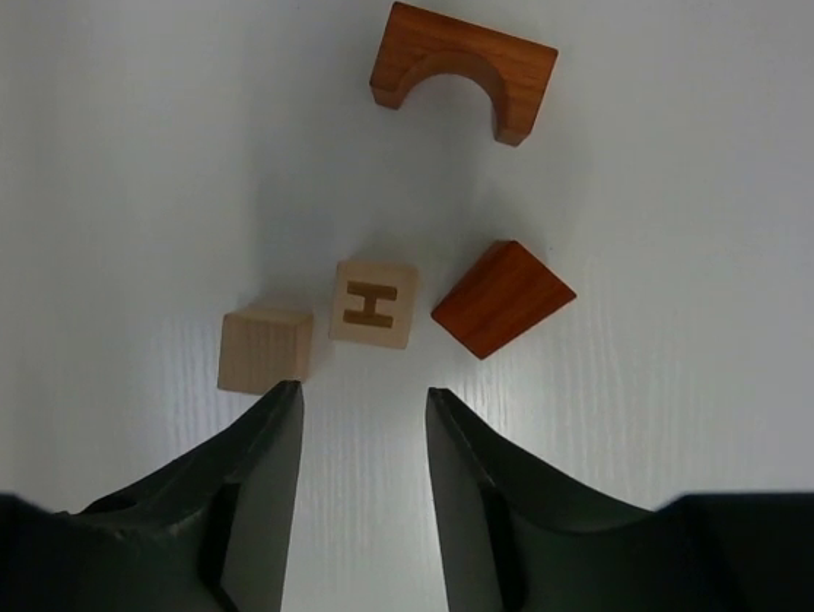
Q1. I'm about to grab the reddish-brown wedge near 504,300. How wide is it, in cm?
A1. 3.1 cm.

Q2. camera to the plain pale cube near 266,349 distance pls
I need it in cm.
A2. 21.7 cm.

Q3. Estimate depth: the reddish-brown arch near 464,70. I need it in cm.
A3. 21.6 cm.

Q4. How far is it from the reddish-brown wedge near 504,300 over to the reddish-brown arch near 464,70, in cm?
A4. 8.8 cm.

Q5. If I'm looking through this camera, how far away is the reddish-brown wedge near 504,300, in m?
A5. 0.211 m.

